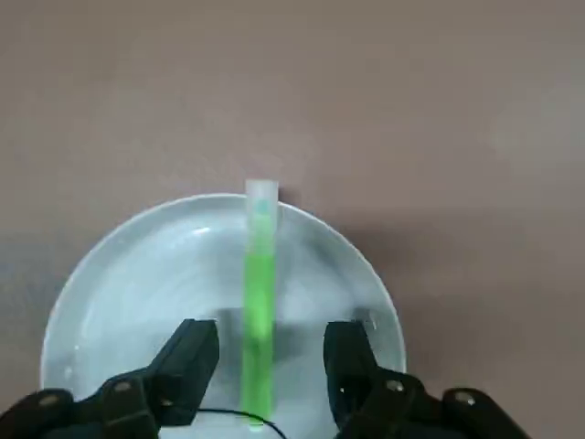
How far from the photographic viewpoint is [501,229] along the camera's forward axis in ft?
0.671

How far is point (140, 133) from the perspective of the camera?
19.4 centimetres

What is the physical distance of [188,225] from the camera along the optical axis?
18.9cm

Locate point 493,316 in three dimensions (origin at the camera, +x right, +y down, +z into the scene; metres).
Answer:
(0.115, 0.054, 0.204)

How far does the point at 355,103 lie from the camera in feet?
0.656

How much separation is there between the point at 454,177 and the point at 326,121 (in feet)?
0.264

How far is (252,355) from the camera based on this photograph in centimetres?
18.3

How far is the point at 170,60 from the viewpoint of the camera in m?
0.195

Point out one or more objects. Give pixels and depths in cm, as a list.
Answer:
- blue plate [128, 284]: 18.8 cm
- green marker [259, 275]: 17.8 cm

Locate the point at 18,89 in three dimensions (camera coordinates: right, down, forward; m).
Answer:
(-0.150, -0.073, 0.191)

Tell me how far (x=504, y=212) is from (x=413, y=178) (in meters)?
0.057

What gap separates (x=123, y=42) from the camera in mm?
193

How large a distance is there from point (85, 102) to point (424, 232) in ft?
0.665

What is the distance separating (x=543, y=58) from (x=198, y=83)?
20.0 cm

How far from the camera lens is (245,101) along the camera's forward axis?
0.646 feet
